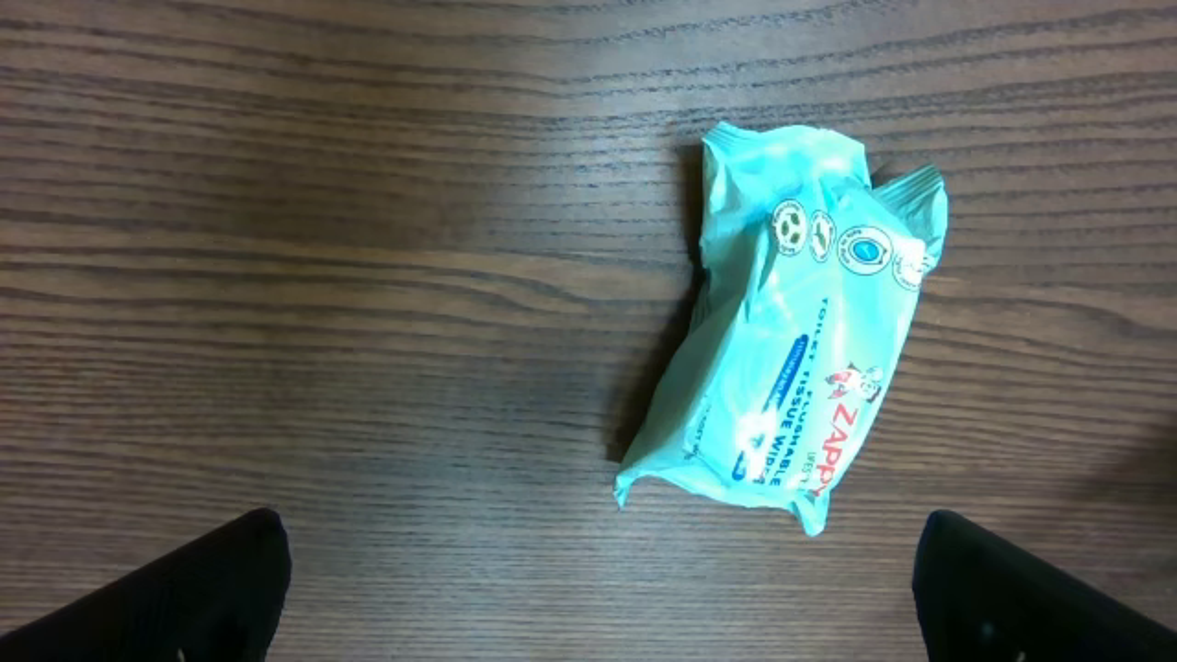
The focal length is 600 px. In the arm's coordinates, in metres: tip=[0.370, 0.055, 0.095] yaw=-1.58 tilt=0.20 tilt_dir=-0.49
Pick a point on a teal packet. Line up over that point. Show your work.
Teal packet: pixel (822, 247)
Spot straight below the gripper: (558, 348)
Offset right in the image ≈ 0.069 m
Offset up in the image ≈ 0.038 m
Image right, in the arm's axes = (cos(yaw), sin(yaw)) = (cos(-1.58), sin(-1.58)) = (-0.009, -1.000)
Image up, in the arm's axes = (-sin(yaw), cos(yaw)) = (1.000, -0.009)
Move = offset right · image right + offset up · image up = 0.069 · (-0.009, -1.000) + 0.038 · (1.000, -0.009) = (0.037, -0.069) m
Goal = tip + move = (0.370, 0.055) + (0.037, -0.069) = (0.407, -0.014) m
Length of the move = √(0.037² + (-0.069)²) = 0.078 m
Lined up before the move (within 0.02 m)? 0.078 ≥ 0.02, so no
